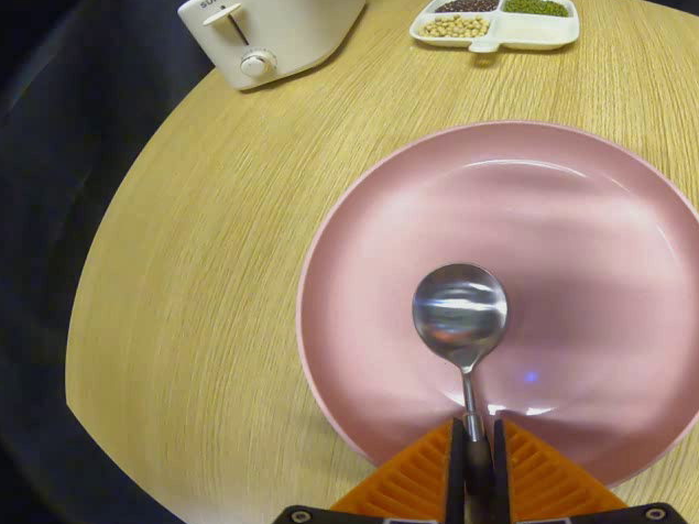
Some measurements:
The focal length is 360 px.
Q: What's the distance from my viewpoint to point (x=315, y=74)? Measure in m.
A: I'd estimate 0.32m.
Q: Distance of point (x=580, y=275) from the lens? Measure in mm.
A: Depth: 149mm.
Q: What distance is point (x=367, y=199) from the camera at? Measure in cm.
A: 19cm, roughly.
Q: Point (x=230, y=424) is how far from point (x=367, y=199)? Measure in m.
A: Best guess: 0.19m.
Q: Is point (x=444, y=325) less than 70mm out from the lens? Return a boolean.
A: false
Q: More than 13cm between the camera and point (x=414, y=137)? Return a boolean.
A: true
